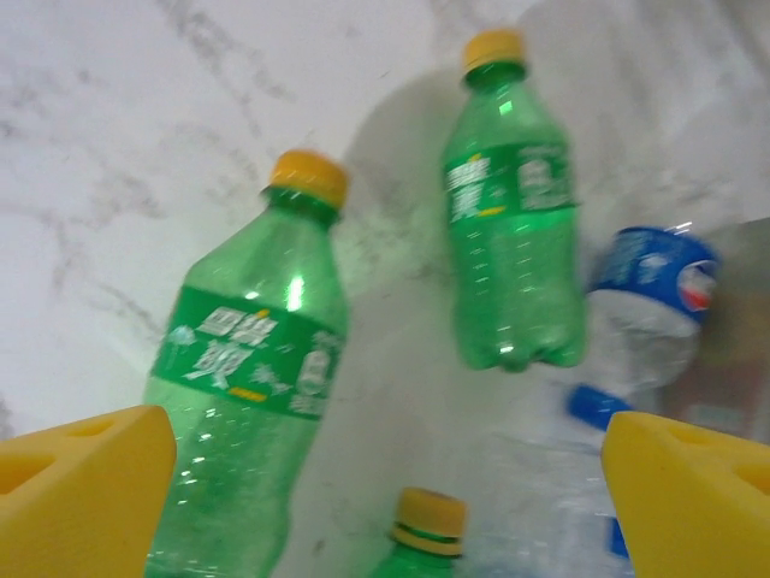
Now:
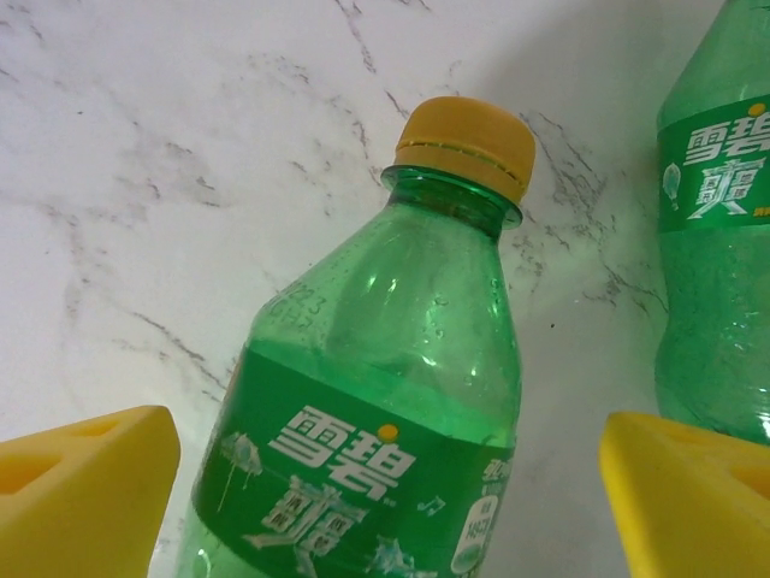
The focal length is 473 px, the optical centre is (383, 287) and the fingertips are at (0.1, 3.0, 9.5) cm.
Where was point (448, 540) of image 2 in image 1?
[296, 367]
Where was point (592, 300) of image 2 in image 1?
[412, 279]
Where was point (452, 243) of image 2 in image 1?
[302, 229]
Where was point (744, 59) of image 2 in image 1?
[474, 128]
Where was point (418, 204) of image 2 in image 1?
[281, 208]
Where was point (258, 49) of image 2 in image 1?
[183, 122]
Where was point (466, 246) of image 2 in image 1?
[309, 231]
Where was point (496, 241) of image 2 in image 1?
[327, 229]
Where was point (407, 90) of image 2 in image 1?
[280, 147]
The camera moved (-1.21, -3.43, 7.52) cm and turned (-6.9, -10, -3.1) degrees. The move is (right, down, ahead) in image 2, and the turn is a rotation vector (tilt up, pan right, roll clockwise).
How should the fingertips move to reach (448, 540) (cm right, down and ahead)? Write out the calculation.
Same point in image 1: (296, 367)
Lens distortion: small
With the camera's turn undone = (296, 367) rotated by (6.9, 10, 3.1) degrees = (378, 306)
Disparity in y = 306 - 540 = -234 px
Pixels from centre = 306 - 287 = 19 px
Depth = (focal length × move down - pixels from centre × move ahead) / disparity = (473 × (-3.43) - 19 × 7.52) / (-234) = (-1622.39 - 142.88) / (-234) = -1765.27 / (-234) = 7.5 cm
Right of the camera = (x - centre x) × depth / focal length = (448 - 383) × 7.5 / 473 = 1.0 cm
Down from the camera = (y - centre y) × depth / focal length = (540 - 287) × 7.5 / 473 = 4.0 cm
Offset = (right, down, depth) - fingertips = (1.0, 4.0, 7.5) - (0.1, 3.0, 9.5) = (0.9, 1.0, -2.0) cm
Would closing now pinch that exact spot? yes
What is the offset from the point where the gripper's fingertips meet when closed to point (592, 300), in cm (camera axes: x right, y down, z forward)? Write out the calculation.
Same point in image 1: (412, 279)
Lens distortion: small
With the camera's turn undone = (412, 279) rotated by (6.9, 10, 3.1) degrees = (499, 224)
Disparity in x = 499 - 592 = -93 px
Pixels from centre = 499 - 383 = 116 px
Depth = (focal length × move right - pixels from centre × move ahead) / disparity = (473 × (-1.21) - 116 × 7.52) / (-93) = (-572.33 - 872.32) / (-93) = -1444.65 / (-93) = 15.5 cm
Right of the camera = (x - centre x) × depth / focal length = (592 - 383) × 15.5 / 473 = 6.8 cm
Down from the camera = (y - centre y) × depth / focal length = (300 - 287) × 15.5 / 473 = 0.4 cm
Offset = (right, down, depth) - fingertips = (6.8, 0.4, 15.5) - (0.1, 3.0, 9.5) = (6.7, -2.6, 6.0) cm
Would closing now pinch that exact spot? no
